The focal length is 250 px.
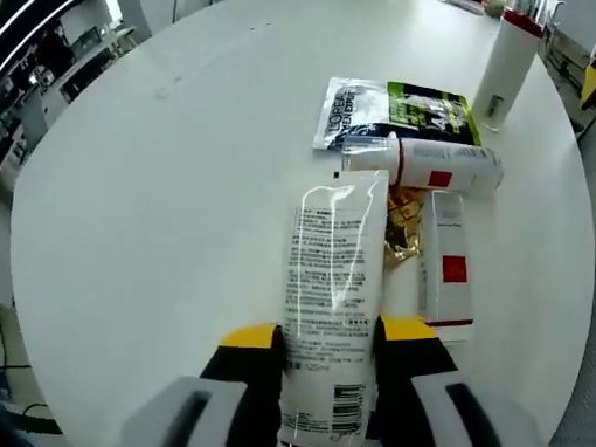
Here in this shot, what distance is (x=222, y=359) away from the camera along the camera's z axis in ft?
0.250

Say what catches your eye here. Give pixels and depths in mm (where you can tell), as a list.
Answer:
- red square label (449, 267): 111 mm
- flat black-and-green sachet (397, 110): 202 mm
- red band (401, 160)
- round white table (159, 184): 205 mm
- crumpled gold foil wrapper (402, 225): 153 mm

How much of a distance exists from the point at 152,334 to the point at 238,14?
69.9 centimetres

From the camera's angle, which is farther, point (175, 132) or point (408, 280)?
point (175, 132)

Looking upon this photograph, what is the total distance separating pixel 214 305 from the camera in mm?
149

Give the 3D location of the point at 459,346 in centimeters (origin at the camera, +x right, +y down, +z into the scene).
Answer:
(9.6, 7.9, 11.4)

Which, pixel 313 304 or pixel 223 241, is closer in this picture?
pixel 313 304

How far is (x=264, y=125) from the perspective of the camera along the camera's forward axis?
0.218 m

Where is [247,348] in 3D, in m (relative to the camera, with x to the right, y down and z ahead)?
(-0.020, 0.047, 0.084)

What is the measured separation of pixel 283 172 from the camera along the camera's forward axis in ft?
0.623

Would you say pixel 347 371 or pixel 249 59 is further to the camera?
pixel 249 59

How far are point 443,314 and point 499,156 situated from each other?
0.175 m

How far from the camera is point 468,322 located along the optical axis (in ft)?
0.322

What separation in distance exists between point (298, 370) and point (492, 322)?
0.416ft

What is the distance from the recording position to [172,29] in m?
0.535

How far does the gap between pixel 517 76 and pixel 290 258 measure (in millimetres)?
239

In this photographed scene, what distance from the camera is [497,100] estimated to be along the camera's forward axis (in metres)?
0.153

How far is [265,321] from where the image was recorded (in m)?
0.142
